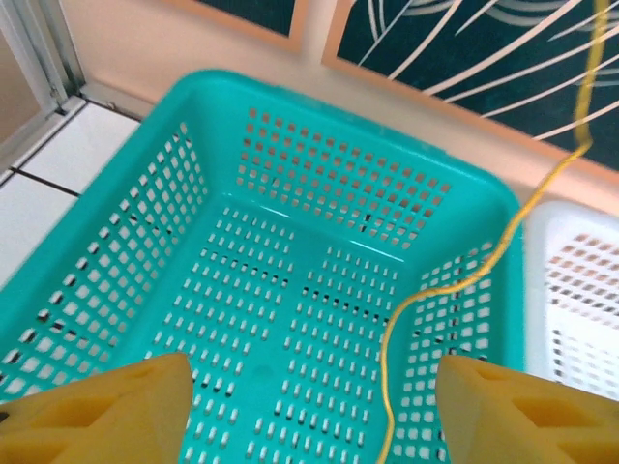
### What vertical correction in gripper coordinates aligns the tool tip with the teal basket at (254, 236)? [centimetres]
Down 7.8 cm

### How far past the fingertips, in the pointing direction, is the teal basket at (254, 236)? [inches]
9.1 in

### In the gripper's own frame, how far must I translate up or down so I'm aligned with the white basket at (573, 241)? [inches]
Down 2.6 in

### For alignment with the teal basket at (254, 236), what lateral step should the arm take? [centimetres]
Left 4.9 cm

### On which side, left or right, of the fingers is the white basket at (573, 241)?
Right

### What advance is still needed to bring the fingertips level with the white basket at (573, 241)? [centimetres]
19.8 cm

